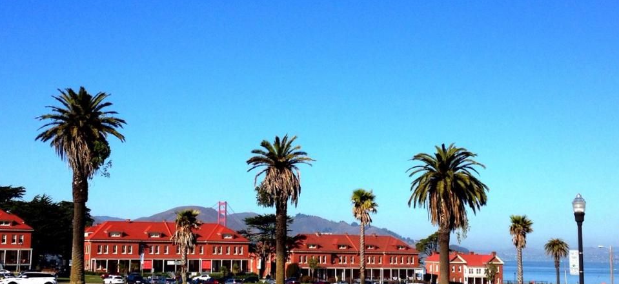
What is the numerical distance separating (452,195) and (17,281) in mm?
39651

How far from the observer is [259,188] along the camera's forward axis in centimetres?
6513

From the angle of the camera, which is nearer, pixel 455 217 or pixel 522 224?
pixel 455 217

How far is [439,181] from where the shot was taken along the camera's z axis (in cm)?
6036

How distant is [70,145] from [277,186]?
17.7 metres

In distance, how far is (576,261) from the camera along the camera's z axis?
27941 millimetres

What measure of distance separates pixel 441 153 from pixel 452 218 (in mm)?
5464

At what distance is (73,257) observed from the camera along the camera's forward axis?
58.7m

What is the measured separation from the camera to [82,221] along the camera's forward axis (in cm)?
5884

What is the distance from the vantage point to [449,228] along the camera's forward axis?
6100 centimetres

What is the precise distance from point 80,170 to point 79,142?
232cm

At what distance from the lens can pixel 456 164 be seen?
61.2 metres

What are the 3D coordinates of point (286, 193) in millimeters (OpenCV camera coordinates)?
(-1991, 4523, 64159)

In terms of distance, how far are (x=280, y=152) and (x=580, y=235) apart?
40107mm

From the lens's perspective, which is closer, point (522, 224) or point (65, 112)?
point (65, 112)

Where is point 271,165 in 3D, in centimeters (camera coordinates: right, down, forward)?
(-337, 208, 6431)

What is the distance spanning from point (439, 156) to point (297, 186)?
12840 mm

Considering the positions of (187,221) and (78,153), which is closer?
(78,153)

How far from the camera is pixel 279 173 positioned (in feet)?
210

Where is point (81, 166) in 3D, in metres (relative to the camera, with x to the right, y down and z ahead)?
(-18.80, 2.00, 59.88)

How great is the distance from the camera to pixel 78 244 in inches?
2312
